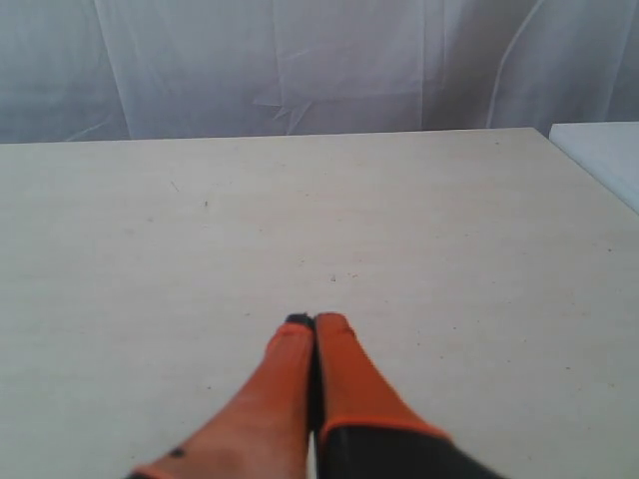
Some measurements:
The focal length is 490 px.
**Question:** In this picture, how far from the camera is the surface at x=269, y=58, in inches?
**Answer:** 28 inches.

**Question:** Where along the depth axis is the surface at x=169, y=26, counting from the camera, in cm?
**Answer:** 68 centimeters.

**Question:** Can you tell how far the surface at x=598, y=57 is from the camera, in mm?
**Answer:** 709 millimeters.

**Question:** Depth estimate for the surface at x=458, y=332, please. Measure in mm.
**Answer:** 363 millimeters.

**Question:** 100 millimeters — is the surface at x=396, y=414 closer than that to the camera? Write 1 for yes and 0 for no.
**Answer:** 1

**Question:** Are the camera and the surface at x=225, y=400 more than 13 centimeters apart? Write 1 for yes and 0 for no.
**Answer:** 1

